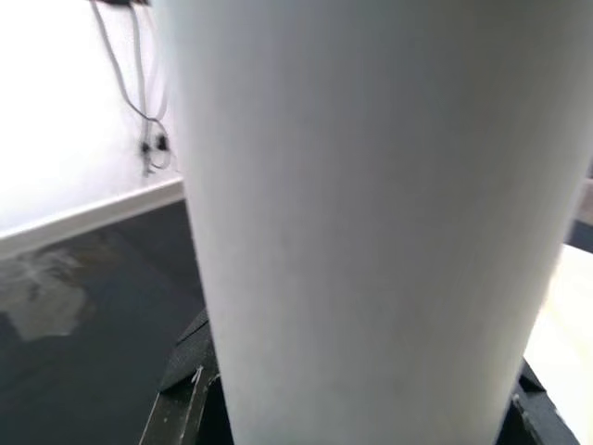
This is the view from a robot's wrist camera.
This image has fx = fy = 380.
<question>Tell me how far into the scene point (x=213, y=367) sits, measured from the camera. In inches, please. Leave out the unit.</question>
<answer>2.6</answer>
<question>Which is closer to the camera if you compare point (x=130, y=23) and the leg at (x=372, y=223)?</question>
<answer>leg at (x=372, y=223)</answer>
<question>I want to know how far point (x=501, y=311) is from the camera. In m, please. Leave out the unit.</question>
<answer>0.051</answer>
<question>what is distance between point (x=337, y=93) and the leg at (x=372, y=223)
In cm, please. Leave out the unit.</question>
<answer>1.6</answer>
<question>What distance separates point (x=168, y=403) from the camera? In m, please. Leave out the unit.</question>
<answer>0.062</answer>
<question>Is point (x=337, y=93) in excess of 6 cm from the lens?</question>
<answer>no</answer>
